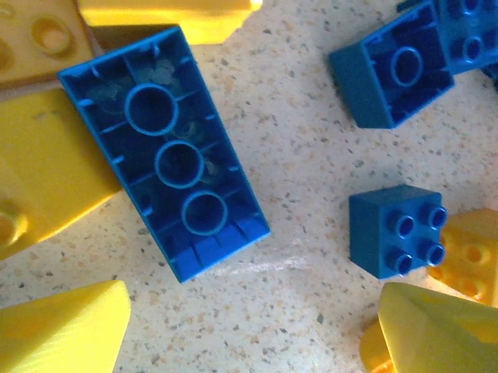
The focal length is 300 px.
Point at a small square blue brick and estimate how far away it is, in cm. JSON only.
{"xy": [396, 229], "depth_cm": 11.4}
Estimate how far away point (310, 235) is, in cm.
12.9
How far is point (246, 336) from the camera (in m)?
0.128
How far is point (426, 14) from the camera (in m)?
0.100
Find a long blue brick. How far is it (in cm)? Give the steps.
Position in the image: (166, 155)
Endpoints: (117, 49), (229, 254)
Size in pixels = sqrt((229 - 117)**2 + (254 - 49)**2) = 234 px
Actual size ~ 6.3 cm
Depth = focal length * actual size / size in pixels = 300 * 6.3 / 234 = 8.1 cm
